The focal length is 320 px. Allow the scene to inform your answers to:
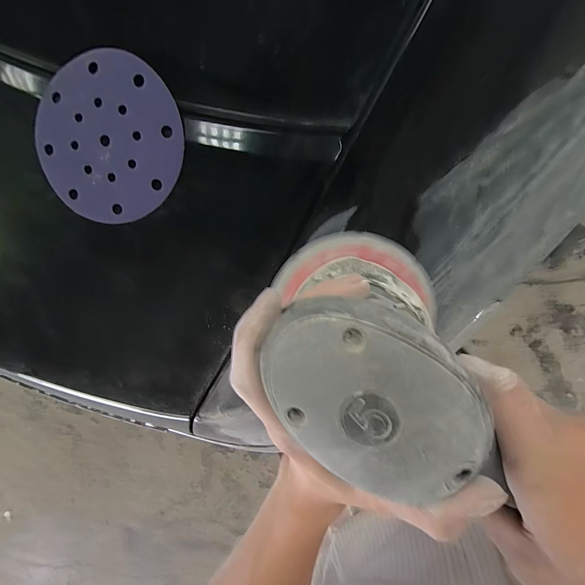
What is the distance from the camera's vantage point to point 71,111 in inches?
11.63

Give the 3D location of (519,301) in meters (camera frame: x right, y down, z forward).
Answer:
(0.883, 0.037, 1.225)

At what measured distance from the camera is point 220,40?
0.26 meters

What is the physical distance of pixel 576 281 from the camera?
1210 mm

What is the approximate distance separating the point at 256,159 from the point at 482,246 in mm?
223

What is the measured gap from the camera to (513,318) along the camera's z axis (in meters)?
1.23

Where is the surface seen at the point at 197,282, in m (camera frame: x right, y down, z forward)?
(-0.089, -0.009, 0.296)

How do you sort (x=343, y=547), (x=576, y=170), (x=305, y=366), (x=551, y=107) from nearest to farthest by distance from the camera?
1. (x=305, y=366)
2. (x=551, y=107)
3. (x=576, y=170)
4. (x=343, y=547)

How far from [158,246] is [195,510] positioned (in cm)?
159.0

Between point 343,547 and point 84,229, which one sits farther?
point 343,547

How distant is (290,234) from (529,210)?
0.751 feet

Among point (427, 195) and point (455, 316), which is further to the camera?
point (455, 316)

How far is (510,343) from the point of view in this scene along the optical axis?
48.65 inches

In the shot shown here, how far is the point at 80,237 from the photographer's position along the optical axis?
31.2 cm

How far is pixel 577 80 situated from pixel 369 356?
31.9 centimetres

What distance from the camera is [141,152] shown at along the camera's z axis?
0.29 metres

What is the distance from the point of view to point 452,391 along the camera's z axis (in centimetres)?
11.4

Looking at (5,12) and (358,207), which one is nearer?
(358,207)

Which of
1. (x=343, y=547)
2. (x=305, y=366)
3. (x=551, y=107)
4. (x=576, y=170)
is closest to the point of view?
(x=305, y=366)

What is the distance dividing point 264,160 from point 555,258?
4.502 feet

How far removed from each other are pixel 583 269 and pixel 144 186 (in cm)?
154.9

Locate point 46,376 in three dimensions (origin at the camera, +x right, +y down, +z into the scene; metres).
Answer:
(-0.262, 0.089, 0.334)

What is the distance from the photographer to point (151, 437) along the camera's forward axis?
1.43 metres
